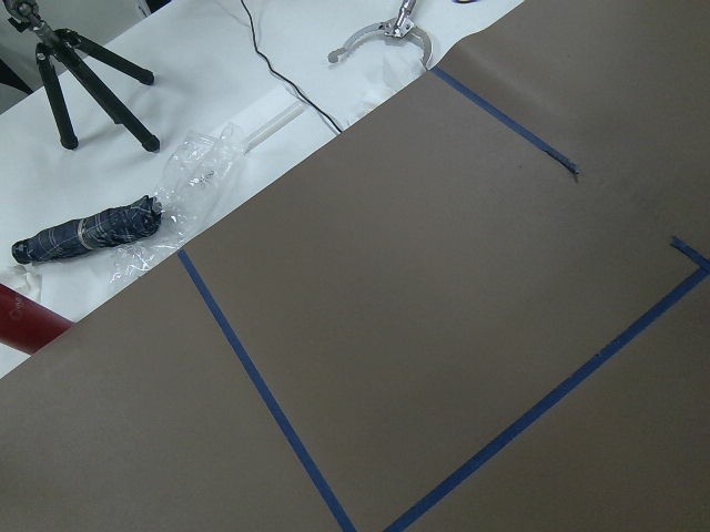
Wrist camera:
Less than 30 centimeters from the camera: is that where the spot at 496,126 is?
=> Nope.
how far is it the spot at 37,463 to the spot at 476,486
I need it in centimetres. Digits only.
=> 45.6
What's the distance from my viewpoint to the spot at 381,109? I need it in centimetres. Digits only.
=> 66.5
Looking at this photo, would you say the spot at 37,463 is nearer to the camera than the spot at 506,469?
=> Nope.
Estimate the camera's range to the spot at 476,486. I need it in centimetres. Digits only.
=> 43.9
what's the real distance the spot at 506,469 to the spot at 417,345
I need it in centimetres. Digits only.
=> 13.6
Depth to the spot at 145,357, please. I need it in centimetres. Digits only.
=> 57.7
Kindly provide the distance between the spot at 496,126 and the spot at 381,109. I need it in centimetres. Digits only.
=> 15.0
